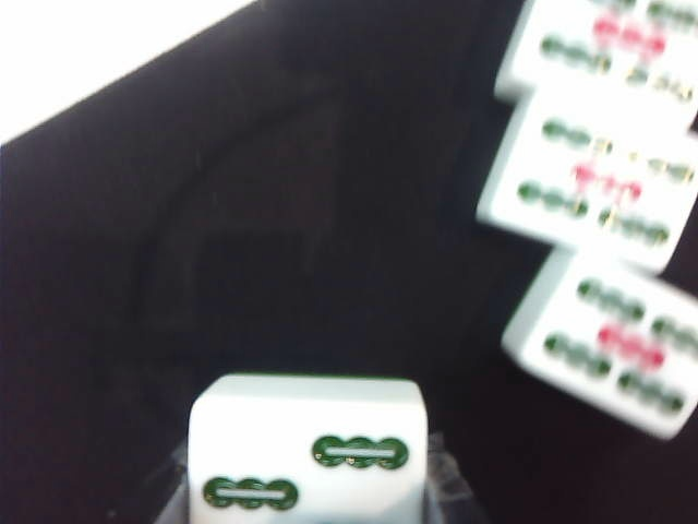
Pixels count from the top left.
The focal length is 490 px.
The point at (384, 78) sits 13.4 cm from the camera.
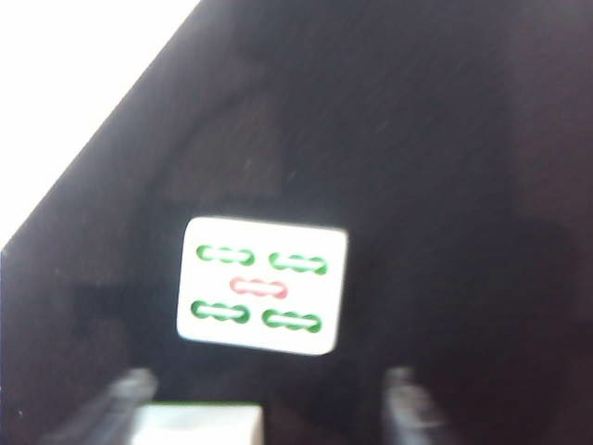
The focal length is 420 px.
The point at (375, 326) sits 13.3 cm from the camera.
